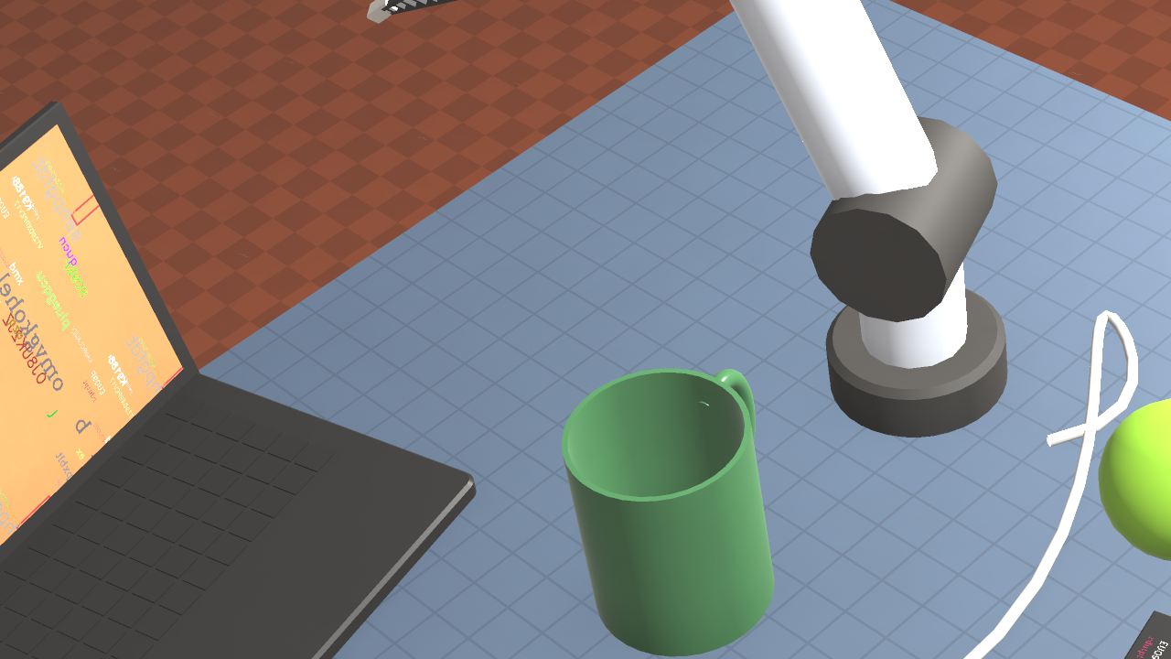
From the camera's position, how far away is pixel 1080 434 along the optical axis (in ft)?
4.111

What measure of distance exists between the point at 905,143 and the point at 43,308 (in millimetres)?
466

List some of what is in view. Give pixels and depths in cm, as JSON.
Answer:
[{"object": "mug", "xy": [681, 542], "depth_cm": 113.4}]

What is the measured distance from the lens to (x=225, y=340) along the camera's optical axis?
268.4 cm

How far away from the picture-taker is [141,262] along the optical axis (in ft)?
4.414

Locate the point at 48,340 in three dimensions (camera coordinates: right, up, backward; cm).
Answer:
(-28.8, -0.6, -130.1)

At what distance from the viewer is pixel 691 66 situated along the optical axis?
61.46 inches

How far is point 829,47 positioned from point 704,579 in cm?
26.1

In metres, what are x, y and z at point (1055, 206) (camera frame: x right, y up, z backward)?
(0.272, 0.071, -1.400)

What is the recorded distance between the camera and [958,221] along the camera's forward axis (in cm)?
120.4

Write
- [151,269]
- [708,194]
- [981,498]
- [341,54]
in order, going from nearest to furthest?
[981,498] < [708,194] < [151,269] < [341,54]

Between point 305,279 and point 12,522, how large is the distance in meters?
1.457

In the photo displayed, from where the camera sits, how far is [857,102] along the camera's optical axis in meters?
1.171

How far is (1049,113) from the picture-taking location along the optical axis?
4.811 feet

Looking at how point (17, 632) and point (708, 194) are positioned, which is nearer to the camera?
point (17, 632)

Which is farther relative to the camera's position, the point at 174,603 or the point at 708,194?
the point at 708,194

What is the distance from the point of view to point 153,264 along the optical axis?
9.214ft

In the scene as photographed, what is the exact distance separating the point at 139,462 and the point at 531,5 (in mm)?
1836
